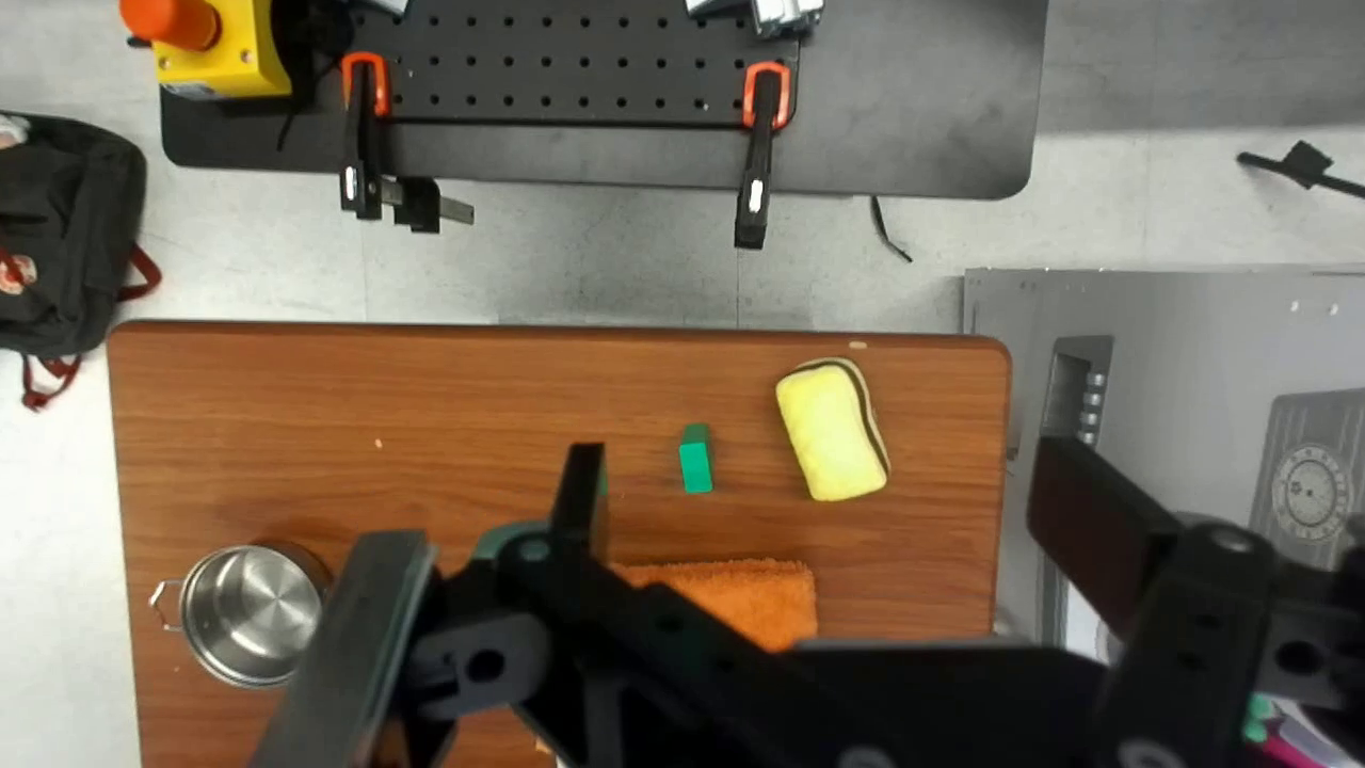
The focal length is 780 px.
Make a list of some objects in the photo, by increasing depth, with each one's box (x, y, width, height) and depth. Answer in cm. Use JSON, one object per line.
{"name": "yellow sponge", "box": [776, 357, 113, 144], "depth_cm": 44.2}
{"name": "green block", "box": [679, 423, 34, 71], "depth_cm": 45.3}
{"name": "orange cloth", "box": [613, 559, 204, 92], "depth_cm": 47.1}
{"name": "black clamp", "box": [734, 61, 57, 189], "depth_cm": 48.9}
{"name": "metal pot", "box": [148, 542, 183, 147], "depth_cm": 53.4}
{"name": "black clamp", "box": [339, 51, 136, 182], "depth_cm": 61.9}
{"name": "black backpack", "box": [0, 115, 161, 296], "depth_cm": 118.6}

